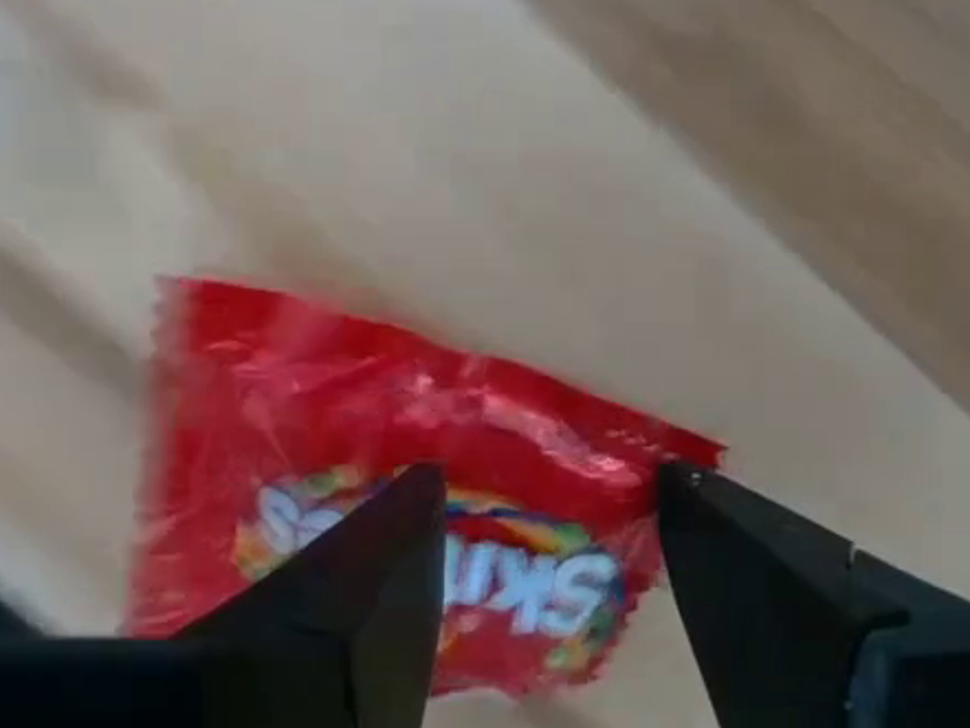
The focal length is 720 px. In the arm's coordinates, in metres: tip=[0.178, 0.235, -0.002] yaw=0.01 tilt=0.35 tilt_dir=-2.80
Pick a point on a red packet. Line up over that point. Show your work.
Red packet: pixel (474, 440)
Spot straight below the gripper: (570, 482)
Error right in the picture ≈ -0.016 m
Error up in the picture ≈ 0.004 m
Picture right, in the arm's axes = (cos(yaw), sin(yaw)) = (cos(0.01), sin(0.01)) = (1.000, 0.010)
Picture up, in the arm's axes = (-sin(yaw), cos(yaw)) = (-0.010, 1.000)
Move = error right × picture right + error up × picture up = -0.016 × (1.000, 0.010) + 0.004 × (-0.010, 1.000) = (-0.016, 0.004) m
New position = tip + move = (0.178, 0.235) + (-0.016, 0.004) = (0.162, 0.239) m
Distance to move = √((-0.016)² + 0.004²) = 0.016 m
Lined up before the move (within 0.02 m)? 0.016 < 0.02, so yes
